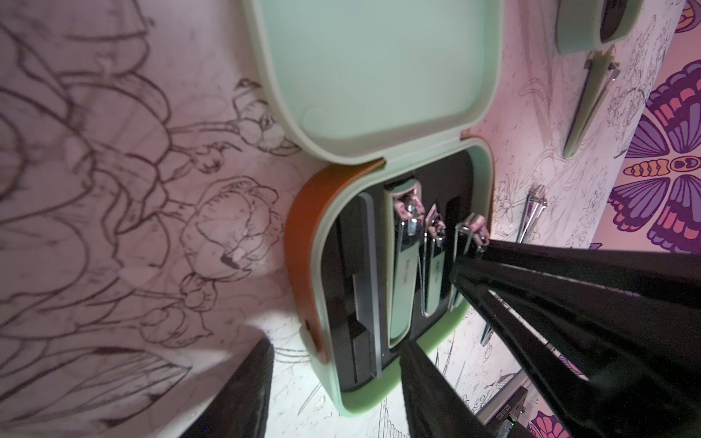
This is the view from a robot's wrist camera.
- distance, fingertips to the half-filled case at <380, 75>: 9.4 cm.
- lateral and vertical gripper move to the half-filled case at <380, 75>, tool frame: Right 1.3 cm and up 9.0 cm.
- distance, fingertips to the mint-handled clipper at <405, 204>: 6.0 cm.
